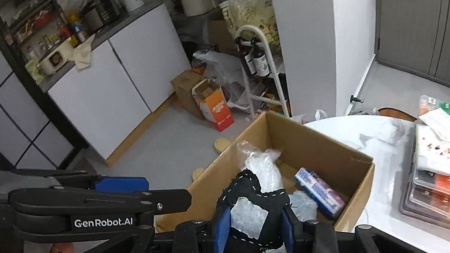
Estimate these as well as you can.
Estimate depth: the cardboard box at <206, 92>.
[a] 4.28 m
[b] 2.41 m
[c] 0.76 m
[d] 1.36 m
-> d
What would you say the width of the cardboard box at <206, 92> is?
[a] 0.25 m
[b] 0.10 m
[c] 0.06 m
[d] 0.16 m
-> d
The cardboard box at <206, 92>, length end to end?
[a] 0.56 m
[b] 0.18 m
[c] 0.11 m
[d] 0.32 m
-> d
